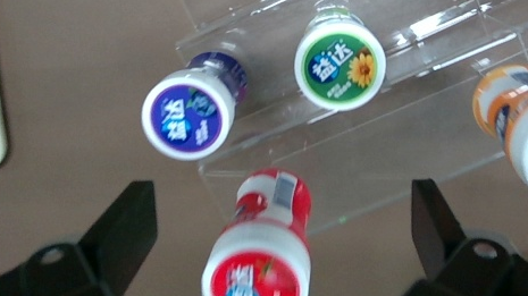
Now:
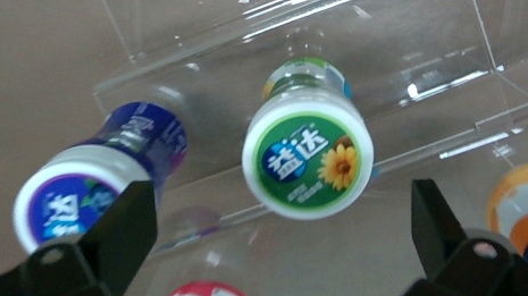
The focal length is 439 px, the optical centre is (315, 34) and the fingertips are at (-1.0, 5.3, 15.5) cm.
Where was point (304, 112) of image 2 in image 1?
[335, 32]
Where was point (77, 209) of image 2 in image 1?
[184, 109]
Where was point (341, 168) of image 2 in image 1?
[363, 70]
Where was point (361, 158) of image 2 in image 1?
[377, 63]
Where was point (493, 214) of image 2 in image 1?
[476, 104]
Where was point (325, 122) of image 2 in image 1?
[350, 38]
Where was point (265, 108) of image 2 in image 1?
[307, 33]
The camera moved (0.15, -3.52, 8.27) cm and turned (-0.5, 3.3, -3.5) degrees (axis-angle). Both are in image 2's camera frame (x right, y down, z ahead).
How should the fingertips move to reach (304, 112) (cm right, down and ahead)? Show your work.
Match in image 1: (335, 32)
Lens distortion: small
With the camera's turn undone = (335, 32) rotated by (0.5, -3.3, 3.5) degrees = (310, 29)
Parallax in y = 29 - 112 = -83 px
Pixels from centre = 29 - 34 = -5 px
Depth = (focal length · move down - pixels from centre · move ahead) / parallax = (439 · (-3.52) - (-5) · 8.27) / (-83) = (-1545.28 - (-41.35)) / (-83) = -1503.93 / (-83) = 18.1 cm
Right of the camera = (x - centre x) · depth / focal length = (304 - 315) · 18.1 / 439 = -0.5 cm
Down from the camera = (y - centre y) · depth / focal length = (112 - 34) · 18.1 / 439 = 3.2 cm
Offset = (right, down, depth) - fingertips = (-0.5, 3.2, 18.1) - (-1.0, 5.3, 15.5) = (0.5, -2.1, 2.6) cm
Between the fingers? no
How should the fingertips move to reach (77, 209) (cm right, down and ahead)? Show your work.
Match in image 1: (184, 109)
Lens distortion: small
With the camera's turn undone = (184, 109) rotated by (0.5, -3.3, 3.5) degrees = (152, 97)
Parallax in y = 97 - 209 = -112 px
Pixels from centre = 97 - 34 = 63 px
Depth = (focal length · move down - pixels from centre · move ahead) / parallax = (439 · (-3.52) - 63 · 8.27) / (-112) = (-1545.28 - 521.01) / (-112) = -2066.29 / (-112) = 18.4 cm
Right of the camera = (x - centre x) · depth / focal length = (77 - 315) · 18.4 / 439 = -10.0 cm
Down from the camera = (y - centre y) · depth / focal length = (209 - 34) · 18.4 / 439 = 7.3 cm
Offset = (right, down, depth) - fingertips = (-10.0, 7.3, 18.4) - (-1.0, 5.3, 15.5) = (-9.0, 2.0, 2.9) cm
Between the fingers? no
